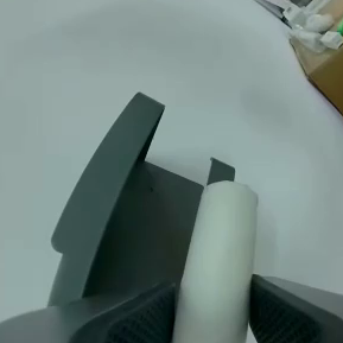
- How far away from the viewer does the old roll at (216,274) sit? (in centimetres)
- Roughly 7.9 cm from the viewpoint.
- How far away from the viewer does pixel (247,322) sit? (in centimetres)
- Roughly 7.1 cm from the viewpoint.
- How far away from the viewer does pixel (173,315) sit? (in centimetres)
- Roughly 8.1 cm from the viewpoint.
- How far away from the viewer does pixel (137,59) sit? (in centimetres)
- Roughly 27.4 cm from the viewpoint.
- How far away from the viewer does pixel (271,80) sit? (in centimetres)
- Roughly 43.3 cm from the viewpoint.
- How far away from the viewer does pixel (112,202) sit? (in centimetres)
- Roughly 8.8 cm from the viewpoint.
